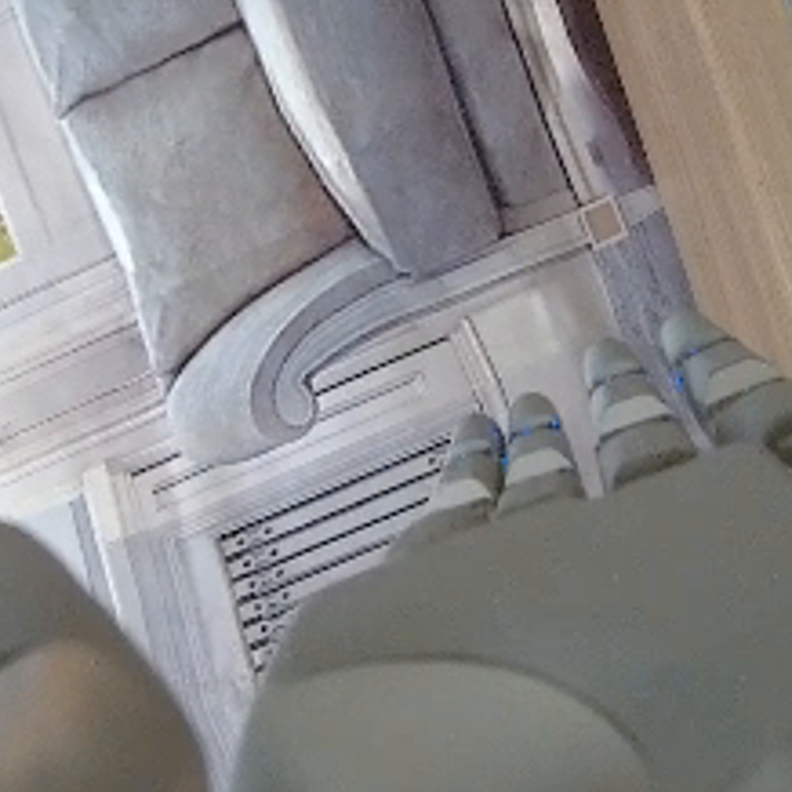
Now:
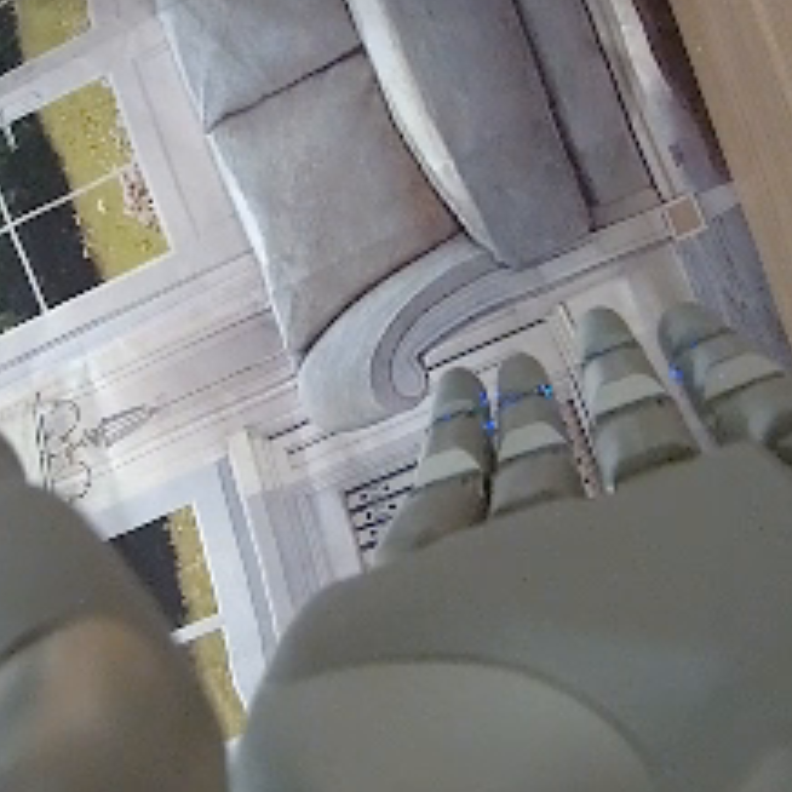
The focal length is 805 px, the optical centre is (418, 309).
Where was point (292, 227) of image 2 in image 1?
[162, 229]
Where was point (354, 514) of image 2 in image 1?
[230, 562]
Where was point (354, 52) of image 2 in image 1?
[232, 28]
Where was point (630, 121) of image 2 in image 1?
[544, 114]
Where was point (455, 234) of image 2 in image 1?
[349, 239]
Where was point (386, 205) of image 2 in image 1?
[271, 205]
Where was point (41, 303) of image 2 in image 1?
out of view
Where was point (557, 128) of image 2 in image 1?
[464, 120]
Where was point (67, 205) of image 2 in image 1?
out of view
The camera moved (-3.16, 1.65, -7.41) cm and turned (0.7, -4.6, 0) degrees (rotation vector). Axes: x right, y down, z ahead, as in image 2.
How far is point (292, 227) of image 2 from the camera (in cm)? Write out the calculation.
Match in image 1: (162, 229)
Lens distortion: small
Corrected for the turn = (162, 229) rotated by (-0.7, 4.6, 0) degrees = (232, 241)
Parallax in x = 232 − 292 = -60 px
Pixels from centre = 232 − 418 = -186 px
Depth = (focal length × move right − pixels from centre × move ahead) / parallax = (805 × (-3.16) − (-186) × (-7.41)) / (-60) = (-2543.8 − 1378.26) / (-60) = -3922.06 / (-60) = 65.4 cm
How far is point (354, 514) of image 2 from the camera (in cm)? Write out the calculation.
Match in image 1: (230, 562)
Lens distortion: small, but non-square pixels can throw off triangulation
Depth ≈ 60.4 cm
